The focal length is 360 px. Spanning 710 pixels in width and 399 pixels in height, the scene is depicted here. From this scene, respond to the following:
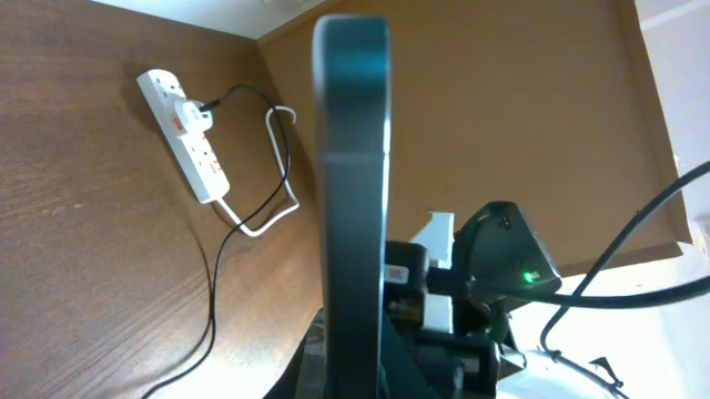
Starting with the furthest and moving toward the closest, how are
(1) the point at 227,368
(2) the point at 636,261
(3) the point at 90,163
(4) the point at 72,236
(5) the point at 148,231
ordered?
(2) the point at 636,261 > (1) the point at 227,368 > (5) the point at 148,231 > (3) the point at 90,163 > (4) the point at 72,236

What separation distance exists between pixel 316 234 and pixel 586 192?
2.073ft

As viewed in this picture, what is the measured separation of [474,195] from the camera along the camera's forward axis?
875mm

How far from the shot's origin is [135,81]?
20.09 inches

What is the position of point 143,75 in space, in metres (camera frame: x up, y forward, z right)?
(0.176, 0.506, -0.301)

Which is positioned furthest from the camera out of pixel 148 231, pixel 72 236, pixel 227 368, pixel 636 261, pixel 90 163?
pixel 636 261

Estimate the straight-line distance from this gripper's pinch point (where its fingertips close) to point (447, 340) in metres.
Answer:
0.122

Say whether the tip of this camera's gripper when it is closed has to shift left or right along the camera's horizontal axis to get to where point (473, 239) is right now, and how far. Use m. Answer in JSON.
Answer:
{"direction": "right", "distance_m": 0.082}

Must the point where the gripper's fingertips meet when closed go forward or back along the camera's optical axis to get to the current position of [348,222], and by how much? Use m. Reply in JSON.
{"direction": "back", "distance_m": 0.040}

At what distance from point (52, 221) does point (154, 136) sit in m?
0.192

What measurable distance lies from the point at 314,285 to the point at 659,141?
79.1cm

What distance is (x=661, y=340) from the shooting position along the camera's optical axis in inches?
85.18

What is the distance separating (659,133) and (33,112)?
40.65 inches

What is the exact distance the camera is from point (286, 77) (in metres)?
0.946

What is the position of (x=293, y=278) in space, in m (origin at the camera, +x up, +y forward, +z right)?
(-0.159, 0.729, -0.127)

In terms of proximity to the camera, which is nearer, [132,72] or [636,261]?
[132,72]

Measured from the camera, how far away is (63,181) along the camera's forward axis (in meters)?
0.376

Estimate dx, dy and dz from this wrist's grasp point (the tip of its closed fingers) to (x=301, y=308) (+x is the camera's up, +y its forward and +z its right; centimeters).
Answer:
(-18.3, 62.4, -10.9)

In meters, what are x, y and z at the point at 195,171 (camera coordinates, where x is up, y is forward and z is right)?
(0.043, 0.535, -0.239)

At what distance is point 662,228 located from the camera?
79.3 cm

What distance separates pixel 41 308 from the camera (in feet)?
1.057

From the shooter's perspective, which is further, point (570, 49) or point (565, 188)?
point (565, 188)

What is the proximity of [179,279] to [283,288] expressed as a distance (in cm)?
24.3

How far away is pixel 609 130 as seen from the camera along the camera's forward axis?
0.768m

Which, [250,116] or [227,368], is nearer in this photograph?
[227,368]

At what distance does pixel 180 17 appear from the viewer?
64.2 centimetres

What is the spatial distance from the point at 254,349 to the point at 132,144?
0.346 metres
